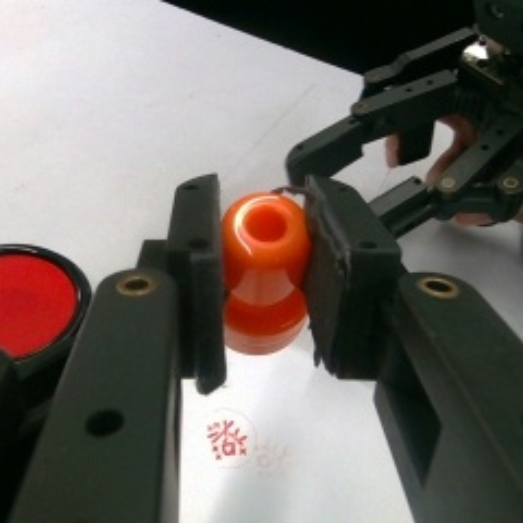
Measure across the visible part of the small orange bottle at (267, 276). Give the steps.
Physical size ≈ 3.6 cm
Edge pixels: (265, 192), (269, 351)
Size in the image = √((269 - 265)² + (351 - 192)²) = 159 px
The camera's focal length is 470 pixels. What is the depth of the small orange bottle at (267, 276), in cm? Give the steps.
Distance = focal length · physical size / size in the image = 470 · 3.6 / 159 = 10.6 cm
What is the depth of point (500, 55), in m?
0.21
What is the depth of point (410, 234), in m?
0.30
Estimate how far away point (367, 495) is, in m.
0.18
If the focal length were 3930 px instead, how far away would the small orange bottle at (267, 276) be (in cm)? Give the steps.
Distance = focal length · physical size / size in the image = 3930 · 3.6 / 159 = 89.0 cm
